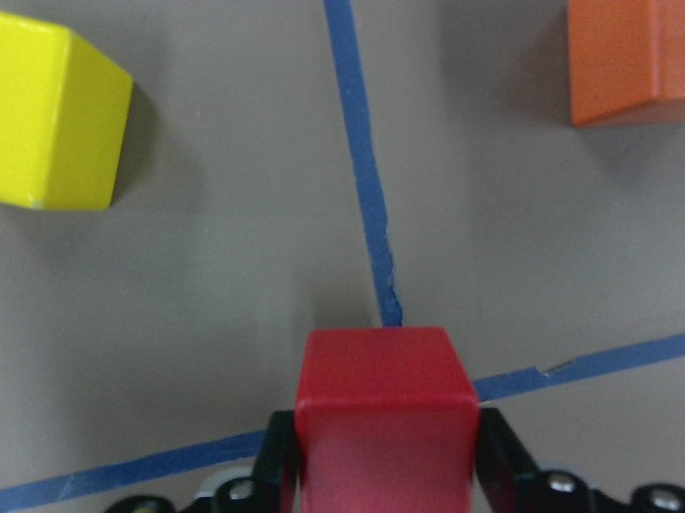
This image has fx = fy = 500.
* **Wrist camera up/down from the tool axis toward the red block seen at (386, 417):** Up
